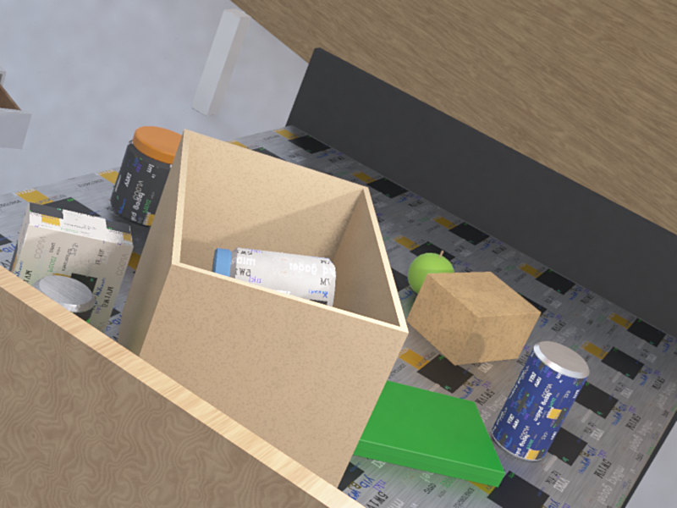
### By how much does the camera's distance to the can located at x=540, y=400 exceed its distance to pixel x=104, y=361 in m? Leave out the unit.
0.52

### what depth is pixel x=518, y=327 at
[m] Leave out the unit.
1.46

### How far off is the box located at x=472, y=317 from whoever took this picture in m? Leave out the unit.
1.40

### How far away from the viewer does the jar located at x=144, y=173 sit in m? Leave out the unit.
1.40

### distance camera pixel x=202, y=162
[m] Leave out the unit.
1.17

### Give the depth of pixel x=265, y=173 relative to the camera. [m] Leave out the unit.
1.18

